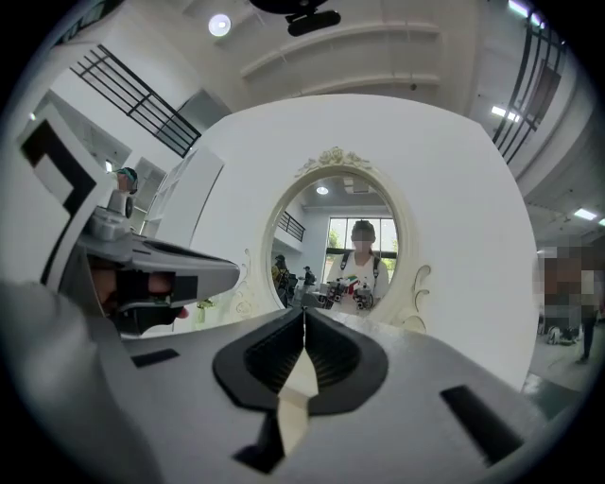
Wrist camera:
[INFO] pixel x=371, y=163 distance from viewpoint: 0.452m
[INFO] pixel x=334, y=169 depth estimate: 0.522m
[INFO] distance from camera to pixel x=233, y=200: 0.750m
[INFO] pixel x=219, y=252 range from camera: 0.668m
